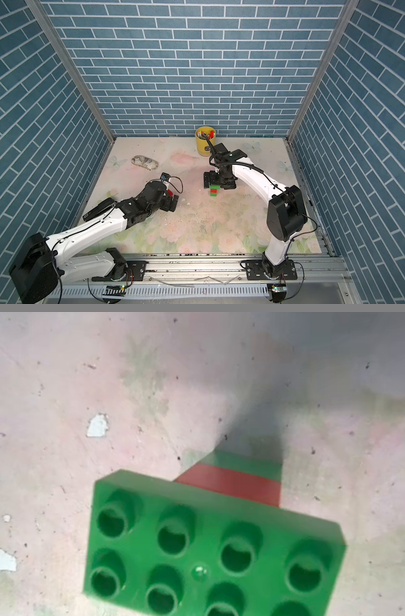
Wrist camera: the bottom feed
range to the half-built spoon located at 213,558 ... 3.9 in.
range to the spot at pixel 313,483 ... 7.6 in.
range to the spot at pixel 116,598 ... 4.1 in.
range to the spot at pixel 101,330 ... 7.9 in.
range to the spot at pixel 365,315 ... 7.1 in.
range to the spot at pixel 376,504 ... 7.4 in.
